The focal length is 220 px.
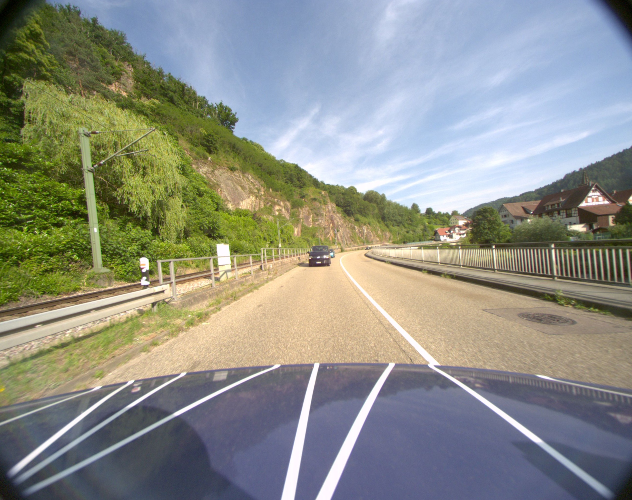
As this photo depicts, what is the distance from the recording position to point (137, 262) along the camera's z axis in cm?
1261

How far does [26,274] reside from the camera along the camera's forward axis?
8.14 meters

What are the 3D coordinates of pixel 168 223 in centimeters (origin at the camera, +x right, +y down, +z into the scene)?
(-1231, -235, 1835)

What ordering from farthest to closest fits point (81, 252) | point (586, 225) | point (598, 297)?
1. point (586, 225)
2. point (81, 252)
3. point (598, 297)

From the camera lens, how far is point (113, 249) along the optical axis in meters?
11.1

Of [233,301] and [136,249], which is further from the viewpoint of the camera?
[136,249]

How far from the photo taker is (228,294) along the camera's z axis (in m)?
8.21

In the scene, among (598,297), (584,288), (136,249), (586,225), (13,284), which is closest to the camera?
(598,297)

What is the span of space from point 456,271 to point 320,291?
24.6 feet

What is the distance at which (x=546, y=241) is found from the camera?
3661 cm

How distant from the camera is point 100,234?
11.1 meters

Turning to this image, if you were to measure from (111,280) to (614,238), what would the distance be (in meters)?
73.2

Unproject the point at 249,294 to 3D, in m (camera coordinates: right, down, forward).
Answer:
(-2.54, 1.57, 8.27)

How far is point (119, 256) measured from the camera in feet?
38.0

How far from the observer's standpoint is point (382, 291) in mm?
8199

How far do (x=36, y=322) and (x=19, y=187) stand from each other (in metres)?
10.4

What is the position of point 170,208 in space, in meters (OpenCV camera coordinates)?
(-12.52, -3.74, 18.89)

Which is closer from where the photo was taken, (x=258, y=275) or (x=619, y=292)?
(x=619, y=292)

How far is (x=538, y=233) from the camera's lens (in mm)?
37673

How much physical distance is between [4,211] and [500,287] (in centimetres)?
1980

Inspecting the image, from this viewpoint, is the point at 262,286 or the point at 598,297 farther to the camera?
the point at 262,286

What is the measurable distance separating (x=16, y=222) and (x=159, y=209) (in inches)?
348

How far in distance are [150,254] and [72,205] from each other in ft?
15.6
